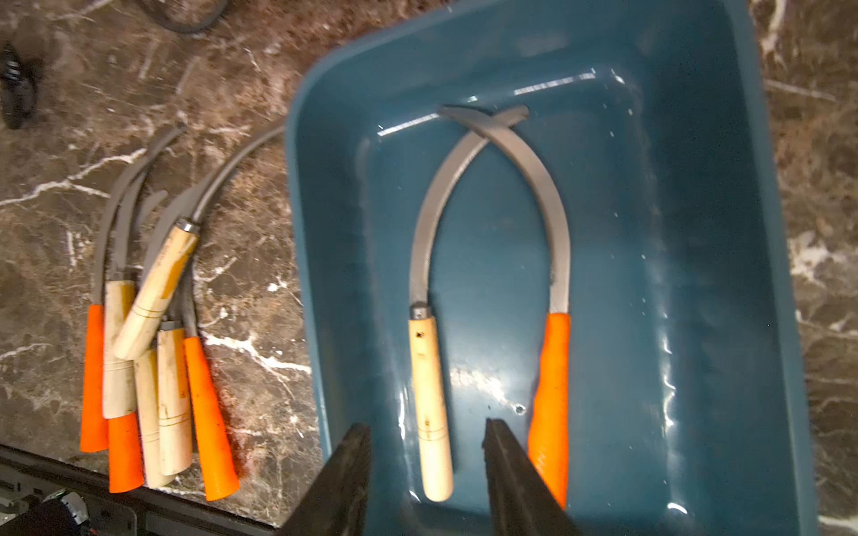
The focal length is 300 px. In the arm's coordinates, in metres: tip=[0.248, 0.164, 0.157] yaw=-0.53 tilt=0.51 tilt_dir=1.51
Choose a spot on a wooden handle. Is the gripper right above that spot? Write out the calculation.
Wooden handle: pixel (433, 432)
Going straight down, the gripper lands at: (474, 335)
Gap right in the picture: about -0.027 m
Gap up in the picture: about -0.063 m
Picture right, in the arm's axes = (cos(yaw), sin(yaw)) = (cos(-0.53), sin(-0.53)) = (0.863, -0.506)
Picture up, in the arm's axes = (-sin(yaw), cos(yaw)) = (0.506, 0.863)
Move = gap right * picture right + gap up * picture up = -0.027 * (0.863, -0.506) + (-0.063) * (0.506, 0.863) = (-0.055, -0.041) m
Goal = tip + move = (0.248, 0.164) + (-0.055, -0.041) = (0.193, 0.123) m
Distance to move = sqrt((-0.055)^2 + (-0.041)^2) = 0.069 m
Lined up (within 0.02 m)? 0.069 >= 0.02, so no
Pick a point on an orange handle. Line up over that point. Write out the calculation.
Orange handle: pixel (549, 427)
Going straight down, the gripper lands at: (474, 335)
Gap right in the picture: about 0.054 m
Gap up in the picture: about -0.053 m
Picture right, in the arm's axes = (cos(yaw), sin(yaw)) = (cos(-0.53), sin(-0.53)) = (0.863, -0.506)
Picture up, in the arm's axes = (-sin(yaw), cos(yaw)) = (0.506, 0.863)
Move = gap right * picture right + gap up * picture up = 0.054 * (0.863, -0.506) + (-0.053) * (0.506, 0.863) = (0.020, -0.073) m
Goal = tip + move = (0.248, 0.164) + (0.020, -0.073) = (0.268, 0.091) m
Distance to move = sqrt(0.020^2 + (-0.073)^2) = 0.076 m
Already lined up (within 0.02 m)? 0.076 >= 0.02, so no
